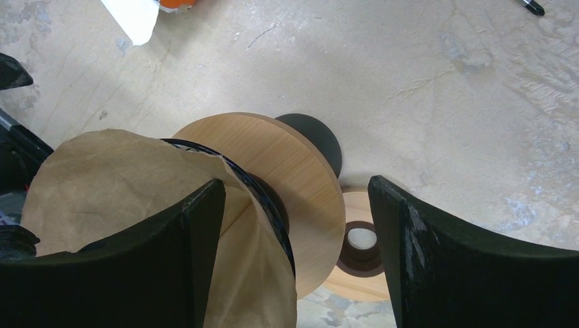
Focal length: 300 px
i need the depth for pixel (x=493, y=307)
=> About 0.069 metres.
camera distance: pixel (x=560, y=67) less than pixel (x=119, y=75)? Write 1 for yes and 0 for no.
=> 1
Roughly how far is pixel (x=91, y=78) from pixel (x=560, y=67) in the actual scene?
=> About 0.458 metres.
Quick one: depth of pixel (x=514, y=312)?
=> About 0.062 metres.
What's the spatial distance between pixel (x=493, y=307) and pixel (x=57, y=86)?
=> About 0.465 metres.
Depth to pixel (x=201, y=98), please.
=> About 0.313 metres.
